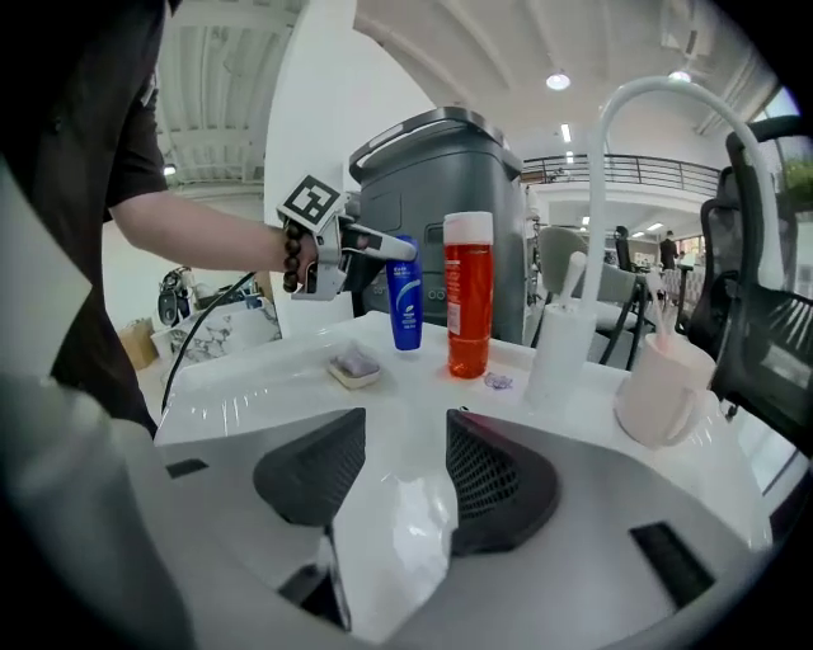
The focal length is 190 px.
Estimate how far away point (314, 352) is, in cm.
37.1
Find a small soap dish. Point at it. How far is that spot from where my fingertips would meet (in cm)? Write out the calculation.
Where the fingertips would meet: pixel (395, 410), depth ≈ 10.7 cm
Small soap dish: pixel (355, 367), depth ≈ 33.9 cm
Ahead = object depth − fingertip depth = 33.9 − 10.7 = 23.2 cm
Right of the fingertips ≈ -8.9 cm
Down from the fingertips ≈ 3.5 cm
Total distance = √(ahead² + right² + down²) = √(23.2² + (-8.9)² + 3.5²) = 25.1 cm
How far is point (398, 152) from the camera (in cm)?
47.2
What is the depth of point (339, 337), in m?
0.421
